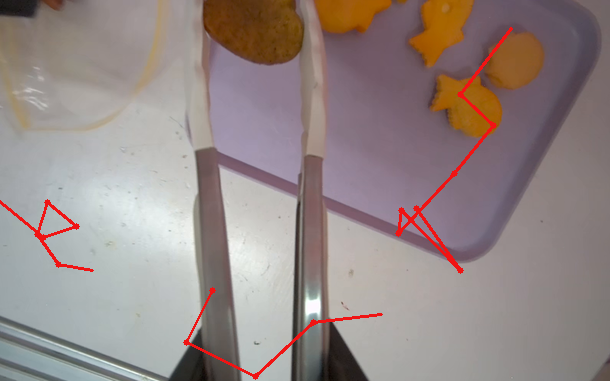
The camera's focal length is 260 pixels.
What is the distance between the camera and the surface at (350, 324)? Roughly 11.4 inches from the viewpoint.
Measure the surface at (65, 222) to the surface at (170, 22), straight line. They're about 7.8 inches apart.
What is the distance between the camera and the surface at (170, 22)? 7.9 inches.
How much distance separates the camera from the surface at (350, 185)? It's about 10.0 inches away.
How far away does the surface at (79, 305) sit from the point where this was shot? 9.3 inches, roughly.
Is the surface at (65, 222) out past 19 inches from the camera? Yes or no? no
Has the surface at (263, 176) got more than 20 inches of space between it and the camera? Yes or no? no
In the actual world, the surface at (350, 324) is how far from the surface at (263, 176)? approx 7.0 inches
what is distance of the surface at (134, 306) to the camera 9.6 inches, roughly.
